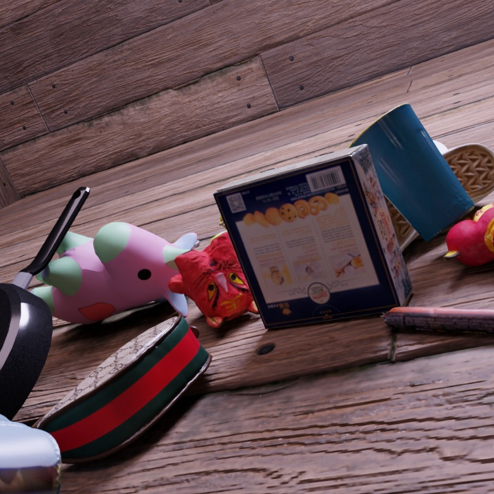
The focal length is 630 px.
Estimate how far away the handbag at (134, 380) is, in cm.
54.8
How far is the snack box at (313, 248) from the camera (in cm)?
57.2
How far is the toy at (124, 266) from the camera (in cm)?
77.7
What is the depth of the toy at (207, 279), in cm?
68.8
